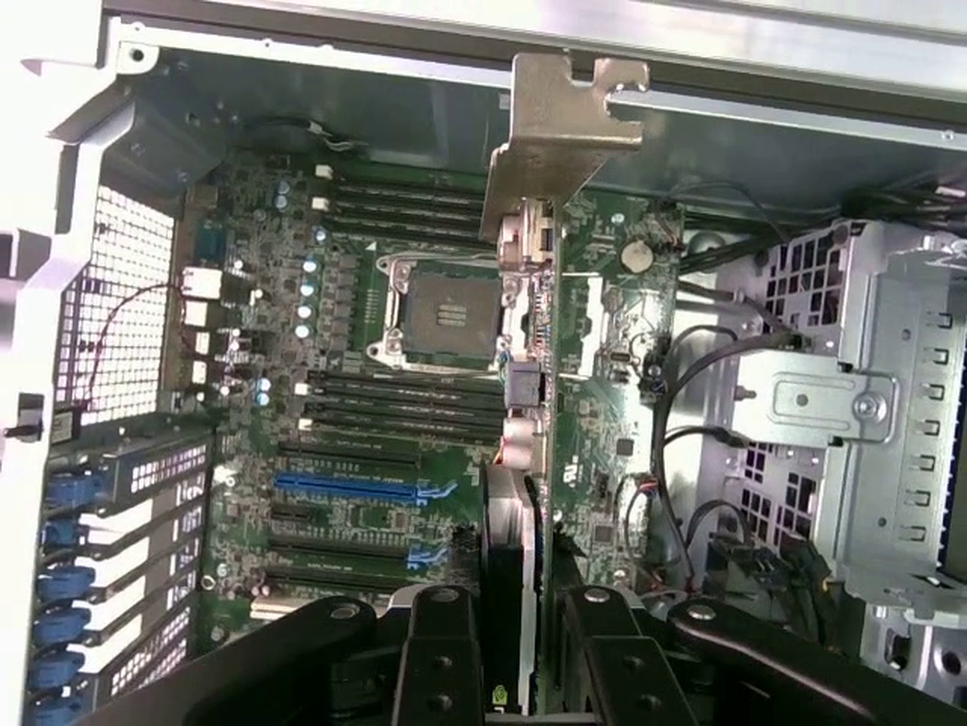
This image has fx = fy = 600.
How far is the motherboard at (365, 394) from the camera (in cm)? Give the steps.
Actual size ≈ 29.9 cm
Opposite edges: (184, 402), (660, 381)
Size in the image = sqrt((660 - 184)^2 + (402 - 381)^2) = 476 px
Depth = focal length * actual size / size in the image = 600 * 29.9 / 476 = 37.7 cm
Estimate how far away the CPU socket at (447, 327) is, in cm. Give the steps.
Actual size ≈ 7.5 cm
Opposite edges: (442, 374), (455, 257)
Size in the image = sqrt((455 - 442)^2 + (374 - 257)^2) = 118 px
Depth = focal length * actual size / size in the image = 600 * 7.5 / 118 = 38.1 cm
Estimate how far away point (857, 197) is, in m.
0.330
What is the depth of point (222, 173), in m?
0.370
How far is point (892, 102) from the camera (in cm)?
23.9
